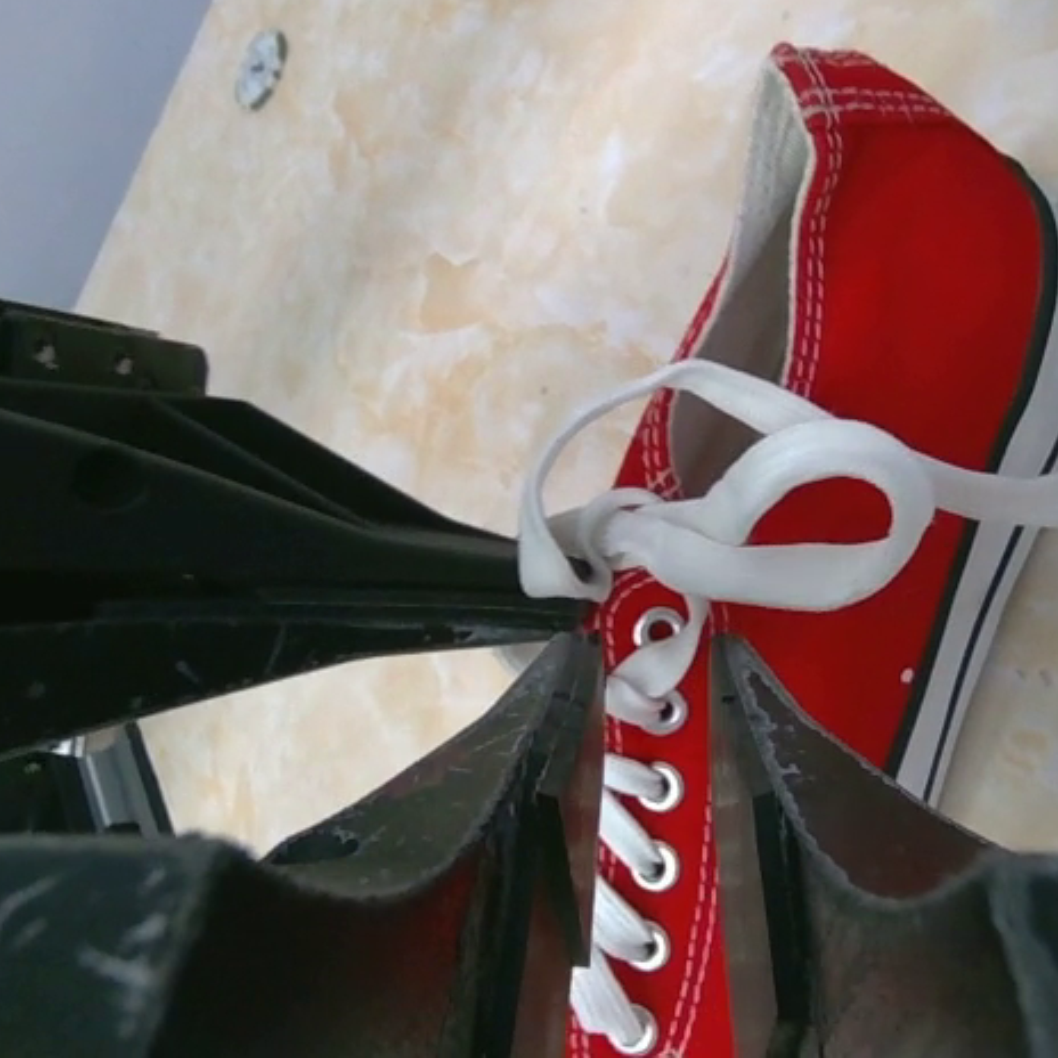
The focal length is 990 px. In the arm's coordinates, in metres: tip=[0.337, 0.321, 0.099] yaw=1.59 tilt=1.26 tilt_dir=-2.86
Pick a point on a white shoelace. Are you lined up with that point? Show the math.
White shoelace: at (678, 539)
Where the gripper would land if it went straight down: (893, 704)
Error right in the picture ≈ 0.008 m (measured parallel to the ground, though from here the point appears left of the landing spot)
Error up in the picture ≈ 0.015 m
Picture right, in the arm's axes = (cos(yaw), sin(yaw)) = (cos(1.59), sin(1.59)) = (-0.019, 1.000)
Picture up, in the arm's axes = (-sin(yaw), cos(yaw)) = (-1.000, -0.019)
Move = error right * picture right + error up * picture up = 0.008 * (-0.019, 1.000) + 0.015 * (-1.000, -0.019) = (-0.015, 0.008) m
Goal = tip + move = (0.337, 0.321) + (-0.015, 0.008) = (0.322, 0.329) m
Distance to move = sqrt((-0.015)^2 + 0.008^2) = 0.017 m
Lined up (within 0.02 m)? 0.017 < 0.02, so yes
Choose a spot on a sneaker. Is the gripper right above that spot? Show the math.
Sneaker: at (872, 397)
Where the gripper would land if it went straight down: (893, 704)
Error right in the picture ≈ 0.027 m (measured parallel to the ground, though from here the point appears left of the landing spot)
Error up in the picture ≈ 0.043 m
Picture right, in the arm's axes = (cos(yaw), sin(yaw)) = (cos(1.59), sin(1.59)) = (-0.019, 1.000)
Picture up, in the arm's axes = (-sin(yaw), cos(yaw)) = (-1.000, -0.019)
Move = error right * picture right + error up * picture up = 0.027 * (-0.019, 1.000) + 0.043 * (-1.000, -0.019) = (-0.044, 0.026) m
Goal = tip + move = (0.337, 0.321) + (-0.044, 0.026) = (0.293, 0.347) m
Distance to move = sqrt((-0.044)^2 + 0.026^2) = 0.051 m
Lined up (within 0.02 m)? 0.051 >= 0.02, so no
